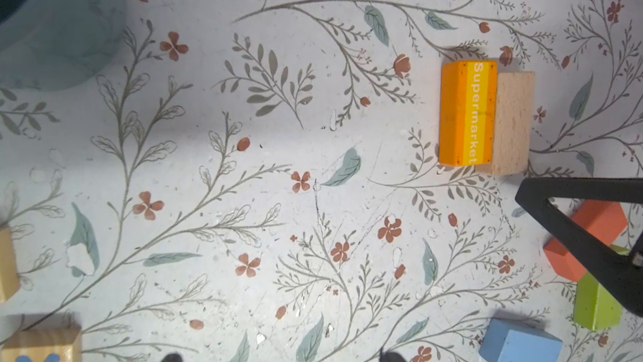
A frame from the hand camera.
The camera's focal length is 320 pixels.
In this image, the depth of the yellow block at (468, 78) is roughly seven inches.
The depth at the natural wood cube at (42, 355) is six inches.
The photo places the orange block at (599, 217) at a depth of nine inches.
